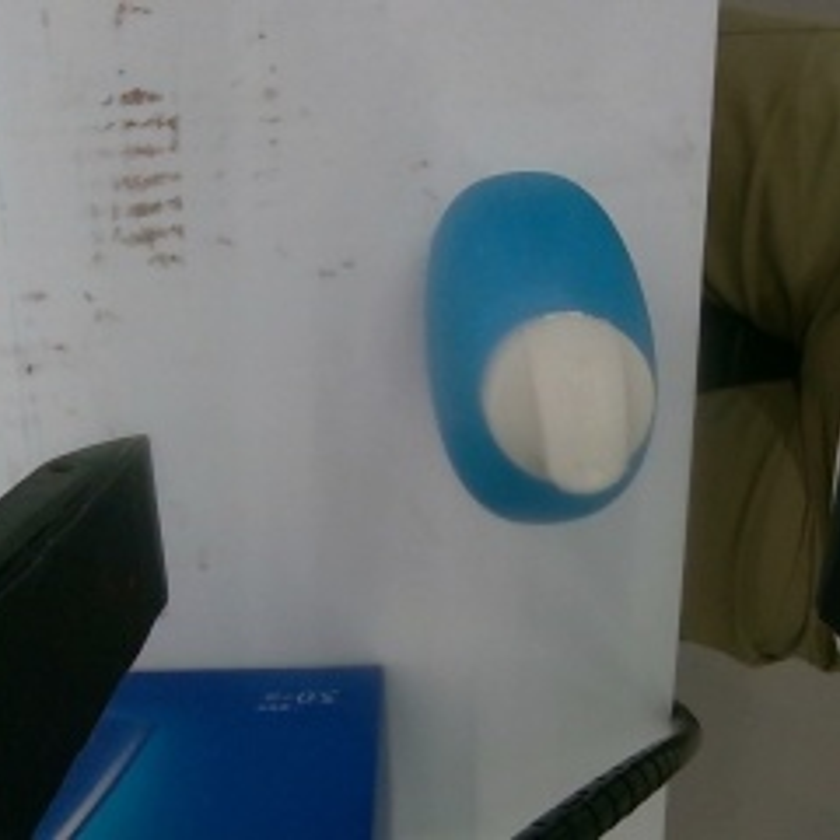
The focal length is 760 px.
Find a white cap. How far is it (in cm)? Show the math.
Location: (568, 383)
Endpoints: (494, 361), (644, 436)
Size in pixels = sqrt((644 - 494)^2 + (436 - 361)^2) = 168 px
Physical size: about 3.2 cm
Distance from the camera = focal length * physical size / size in pixels = 760 * 3.2 / 168 = 14.5 cm
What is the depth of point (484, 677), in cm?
36.2
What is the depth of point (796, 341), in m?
0.480
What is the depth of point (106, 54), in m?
0.312
